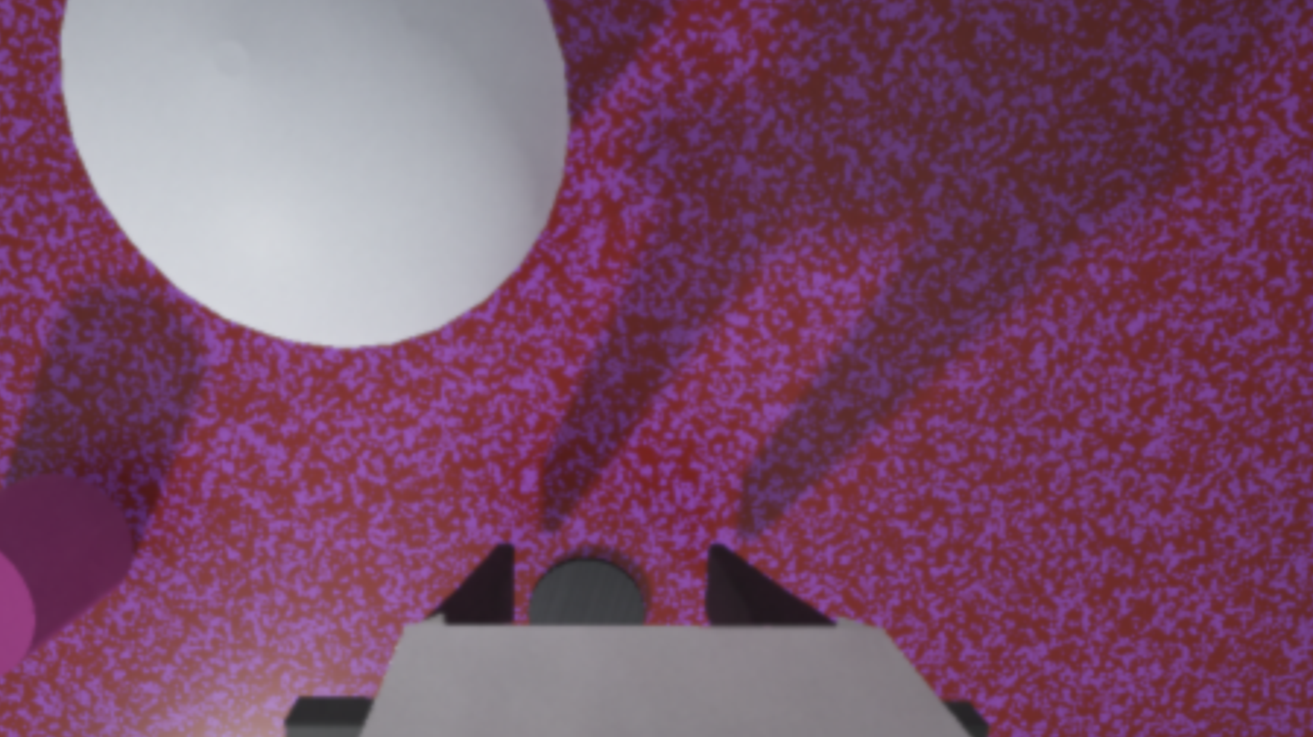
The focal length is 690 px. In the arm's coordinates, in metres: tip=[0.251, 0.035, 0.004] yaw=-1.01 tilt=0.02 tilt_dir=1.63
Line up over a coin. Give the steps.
Coin: pixel (586, 595)
Where the gripper would land: (608, 558)
Offset right in the picture ≈ -0.005 m
Offset up in the picture ≈ -0.008 m
Picture right, in the arm's axes = (cos(yaw), sin(yaw)) = (cos(-1.01), sin(-1.01)) = (0.532, -0.847)
Picture up, in the arm's axes = (-sin(yaw), cos(yaw)) = (0.847, 0.532)
Move = offset right × picture right + offset up × picture up = -0.005 × (0.532, -0.847) + (-0.008) × (0.847, 0.532) = (-0.009, 0.000) m
New position = tip + move = (0.251, 0.035) + (-0.009, 0.000) = (0.242, 0.035) m
Length of the move = √((-0.009)² + 0.000²) = 0.009 m
Already lined up (within 0.02 m)? 0.009 < 0.02, so yes
